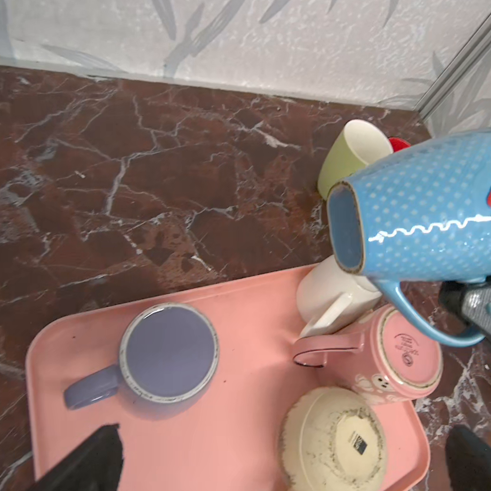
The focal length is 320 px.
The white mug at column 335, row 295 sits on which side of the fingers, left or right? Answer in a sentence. To grasp the white mug at column 335, row 295, the jaws have to slide right.
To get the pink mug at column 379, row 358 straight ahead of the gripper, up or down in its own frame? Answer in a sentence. To aim directly at the pink mug at column 379, row 358, the end effector must shift, in its own frame, down.
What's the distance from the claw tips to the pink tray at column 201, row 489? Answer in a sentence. From the end effector fingertips to the pink tray at column 201, row 489 it is 25.8 cm.
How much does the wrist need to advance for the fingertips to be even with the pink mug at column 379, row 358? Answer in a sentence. The fingertips would draw level with the pink mug at column 379, row 358 after a forward move of 16.3 cm.
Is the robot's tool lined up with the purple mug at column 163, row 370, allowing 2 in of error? no
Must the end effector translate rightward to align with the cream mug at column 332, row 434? yes
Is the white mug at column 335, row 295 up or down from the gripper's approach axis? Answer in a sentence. For pointing at the white mug at column 335, row 295, the required vertical shift in the end effector's frame is down.
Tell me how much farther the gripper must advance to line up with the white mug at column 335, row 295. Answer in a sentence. In the gripper's forward direction, the gap from the tips to the white mug at column 335, row 295 measures 23.7 cm.
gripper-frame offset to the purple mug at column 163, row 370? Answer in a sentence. The TCP reaches the purple mug at column 163, row 370 after a tool-frame translation of 9.2 cm left, 9.0 cm down and 12.4 cm forward.
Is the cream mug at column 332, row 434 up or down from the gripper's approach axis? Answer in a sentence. To aim directly at the cream mug at column 332, row 434, the end effector must shift, in its own frame, down.
